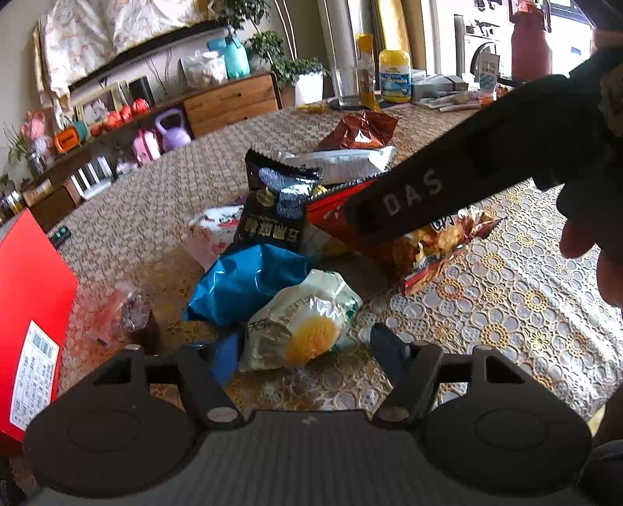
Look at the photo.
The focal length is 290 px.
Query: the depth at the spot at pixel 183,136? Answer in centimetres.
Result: 141.5 centimetres or so.
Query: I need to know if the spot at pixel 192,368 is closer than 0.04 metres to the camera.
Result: no
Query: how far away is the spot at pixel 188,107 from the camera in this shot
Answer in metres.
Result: Roughly 1.316 metres from the viewpoint.
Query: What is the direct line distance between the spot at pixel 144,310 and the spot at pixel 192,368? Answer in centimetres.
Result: It's about 11.7 centimetres.
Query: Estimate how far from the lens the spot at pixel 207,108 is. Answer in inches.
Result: The camera is 53.6 inches from the spot at pixel 207,108.
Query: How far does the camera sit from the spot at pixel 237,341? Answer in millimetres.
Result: 127 millimetres or so.
